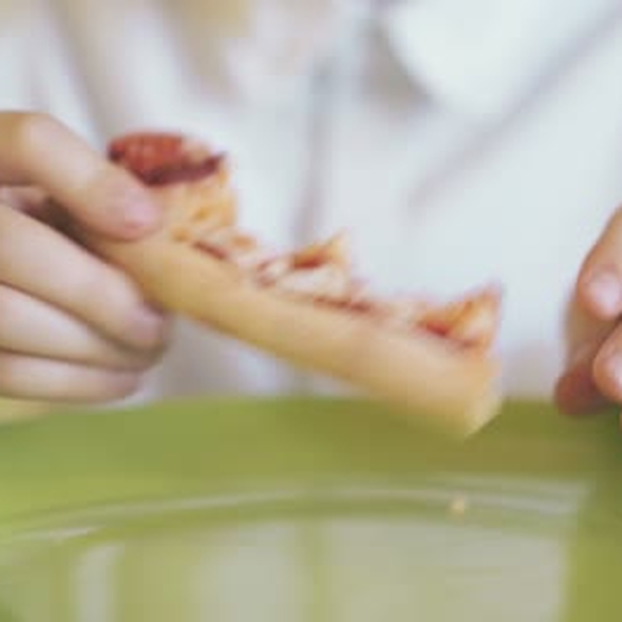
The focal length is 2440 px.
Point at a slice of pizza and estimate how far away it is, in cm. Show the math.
Position in the image: (305, 293)
Endpoints: (111, 156), (498, 401)
Size in pixels = sqrt((498 - 111)**2 + (401 - 156)**2) = 458 px
Physical size ~ 11.5 cm
Distance from the camera = focal length * physical size / size in pixels = 2440 * 11.5 / 458 = 61.3 cm
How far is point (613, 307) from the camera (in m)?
0.609
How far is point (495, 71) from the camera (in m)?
0.811
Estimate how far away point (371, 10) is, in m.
0.809
